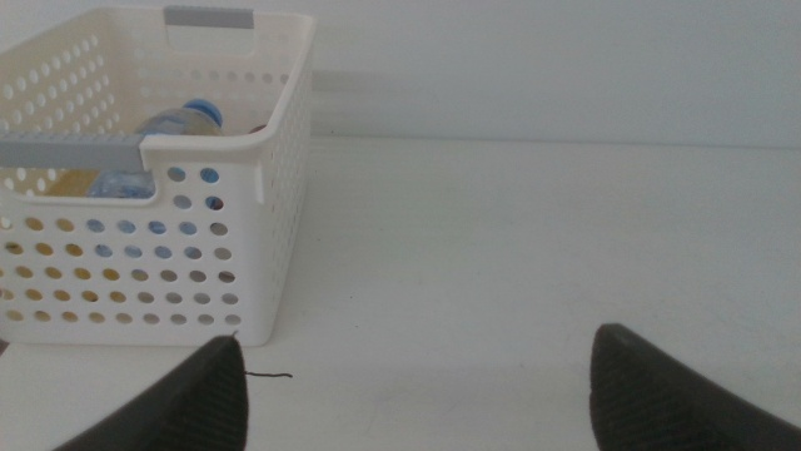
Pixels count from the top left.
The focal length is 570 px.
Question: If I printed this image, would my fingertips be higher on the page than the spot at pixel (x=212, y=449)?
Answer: Yes.

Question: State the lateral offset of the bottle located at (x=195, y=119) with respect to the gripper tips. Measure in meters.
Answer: 0.148 meters to the left, more or less.

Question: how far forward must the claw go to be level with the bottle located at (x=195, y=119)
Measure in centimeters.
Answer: Around 30.3 centimeters to go.

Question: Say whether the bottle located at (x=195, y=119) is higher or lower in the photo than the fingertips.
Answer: The bottle located at (x=195, y=119) is higher in the photo.

